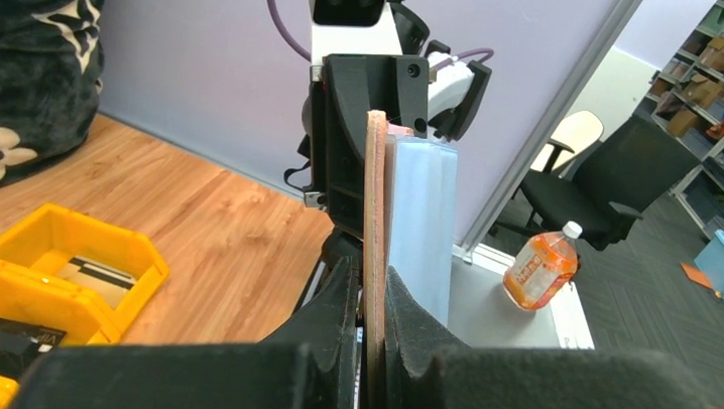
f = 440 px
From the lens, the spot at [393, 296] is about 10.5 centimeters away.
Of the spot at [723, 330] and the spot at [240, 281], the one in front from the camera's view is the spot at [240, 281].
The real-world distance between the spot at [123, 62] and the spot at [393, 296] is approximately 103.4 centimeters.
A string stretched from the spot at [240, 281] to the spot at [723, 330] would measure 338.7 centimeters.
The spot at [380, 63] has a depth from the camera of 25.6 centimeters.
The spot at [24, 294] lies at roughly 50.5 centimeters from the camera.
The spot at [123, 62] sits 94.1 centimeters from the camera.
